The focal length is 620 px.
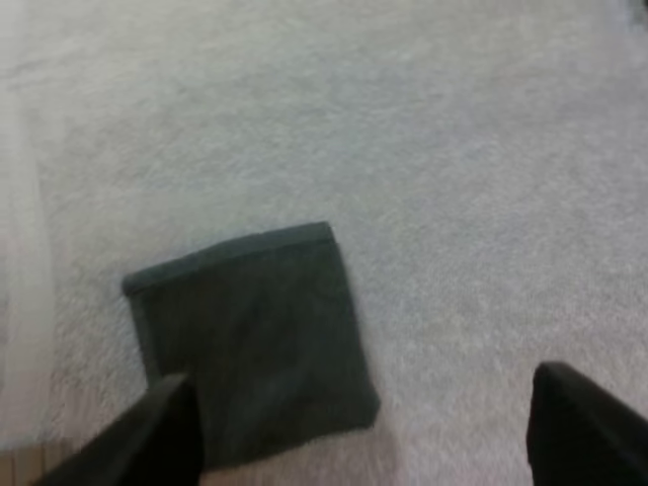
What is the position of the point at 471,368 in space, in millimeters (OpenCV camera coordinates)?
(89, 75, 409)

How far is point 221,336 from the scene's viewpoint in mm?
399

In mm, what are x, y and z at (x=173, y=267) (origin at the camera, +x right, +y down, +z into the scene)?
(-109, 9, 412)

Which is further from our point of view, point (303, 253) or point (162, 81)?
point (162, 81)

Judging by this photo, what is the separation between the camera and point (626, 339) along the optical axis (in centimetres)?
40.8

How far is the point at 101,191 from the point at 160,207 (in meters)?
0.048

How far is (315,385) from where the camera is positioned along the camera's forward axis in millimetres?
385

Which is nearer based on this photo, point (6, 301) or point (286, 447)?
point (286, 447)

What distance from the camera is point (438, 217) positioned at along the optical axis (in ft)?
1.452

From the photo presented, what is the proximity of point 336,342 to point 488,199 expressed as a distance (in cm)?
15.3

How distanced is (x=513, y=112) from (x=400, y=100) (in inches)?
3.35

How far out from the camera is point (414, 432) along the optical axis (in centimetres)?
39.9

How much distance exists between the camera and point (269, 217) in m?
0.451

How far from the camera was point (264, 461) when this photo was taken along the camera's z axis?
39.9 centimetres

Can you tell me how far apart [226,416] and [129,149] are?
221 mm

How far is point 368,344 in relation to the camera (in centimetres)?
41.9
